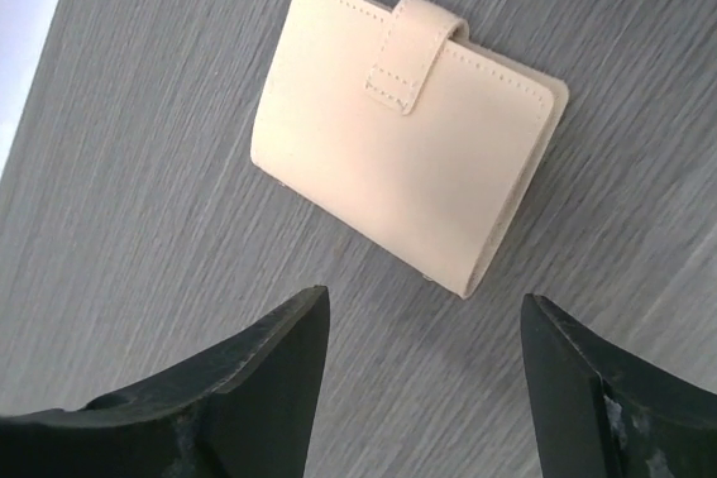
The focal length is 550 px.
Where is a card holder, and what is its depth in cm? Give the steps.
Location: (404, 186)
Edge pixels: (339, 219), (455, 15)
Size in the image = √((455 − 339)² + (219 − 15)²) = 235 px
True size ≈ 8.1 cm
Depth = focal length × true size ÷ size in the image = 550 × 8.1 ÷ 235 = 19.0 cm
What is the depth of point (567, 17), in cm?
18.1
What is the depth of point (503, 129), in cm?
16.6
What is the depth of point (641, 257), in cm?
17.6
